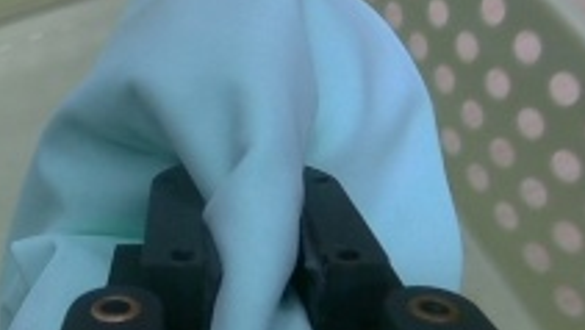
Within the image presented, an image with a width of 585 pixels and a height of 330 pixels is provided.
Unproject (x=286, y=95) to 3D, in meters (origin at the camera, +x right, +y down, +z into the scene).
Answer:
(-0.001, -0.011, 0.098)

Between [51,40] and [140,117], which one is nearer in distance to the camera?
[140,117]

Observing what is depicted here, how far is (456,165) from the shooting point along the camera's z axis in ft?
0.708

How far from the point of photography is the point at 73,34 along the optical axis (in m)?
0.235

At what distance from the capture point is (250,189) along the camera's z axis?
0.087 m

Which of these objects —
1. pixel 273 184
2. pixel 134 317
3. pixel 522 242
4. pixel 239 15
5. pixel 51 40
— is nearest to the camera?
pixel 134 317

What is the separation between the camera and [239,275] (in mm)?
80

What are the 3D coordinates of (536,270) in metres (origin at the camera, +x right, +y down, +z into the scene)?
(0.073, 0.032, 0.200)

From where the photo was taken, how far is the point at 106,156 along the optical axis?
100 millimetres

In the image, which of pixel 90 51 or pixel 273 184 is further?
pixel 90 51

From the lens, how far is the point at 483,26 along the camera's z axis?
18.7cm

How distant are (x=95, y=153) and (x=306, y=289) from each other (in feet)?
0.141

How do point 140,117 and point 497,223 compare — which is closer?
point 140,117

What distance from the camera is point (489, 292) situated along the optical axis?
211mm

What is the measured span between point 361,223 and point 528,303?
0.455ft

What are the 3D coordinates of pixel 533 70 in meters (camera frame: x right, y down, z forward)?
(0.064, -0.025, 0.177)

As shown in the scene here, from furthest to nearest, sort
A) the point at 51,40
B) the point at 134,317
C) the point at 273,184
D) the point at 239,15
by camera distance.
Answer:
the point at 51,40 > the point at 239,15 > the point at 273,184 > the point at 134,317

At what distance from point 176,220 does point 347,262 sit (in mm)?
25

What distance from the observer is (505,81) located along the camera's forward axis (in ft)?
0.612

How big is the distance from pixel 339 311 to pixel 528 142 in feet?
0.410

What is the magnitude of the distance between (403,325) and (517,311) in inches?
5.98

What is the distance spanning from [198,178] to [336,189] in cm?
2.2

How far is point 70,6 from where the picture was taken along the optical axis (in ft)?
0.791
